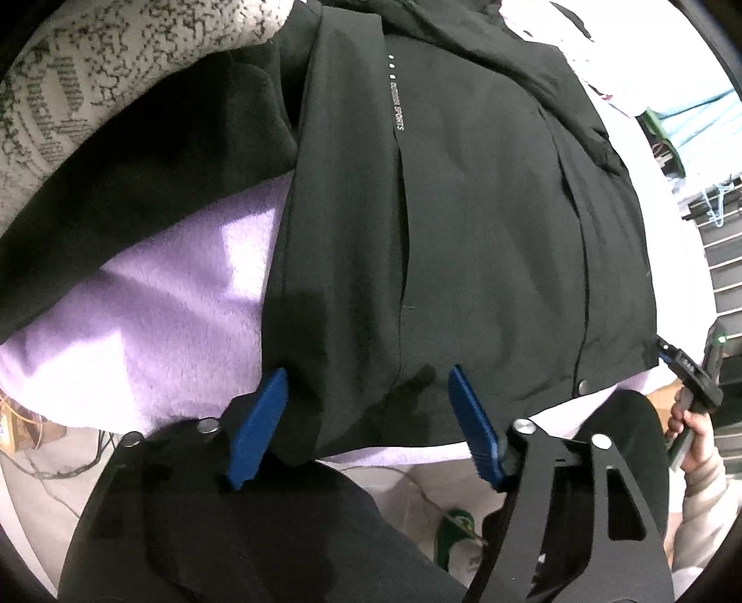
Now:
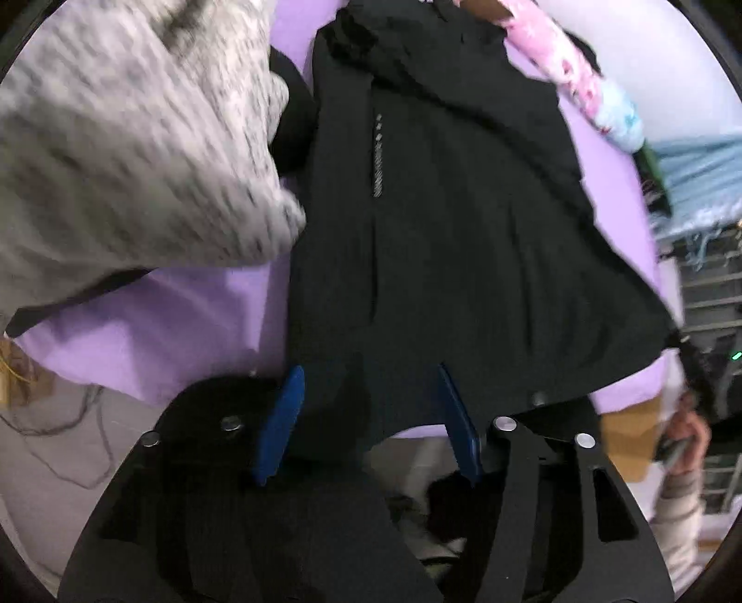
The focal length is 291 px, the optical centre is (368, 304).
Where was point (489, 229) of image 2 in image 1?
[546, 183]
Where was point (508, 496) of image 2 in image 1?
on the gripper
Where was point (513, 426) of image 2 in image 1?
on the gripper
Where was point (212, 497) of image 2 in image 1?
on the gripper
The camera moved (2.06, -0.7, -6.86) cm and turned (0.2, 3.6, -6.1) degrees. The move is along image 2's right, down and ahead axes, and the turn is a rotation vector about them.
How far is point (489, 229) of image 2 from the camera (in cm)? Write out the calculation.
Match in image 1: (546, 183)
Lens distortion: too large to triangulate
Estimated depth: about 26.6 cm
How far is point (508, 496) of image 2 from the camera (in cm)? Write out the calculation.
Match in image 1: it moves with the camera, so can't triangulate
Estimated depth: about 4.7 cm
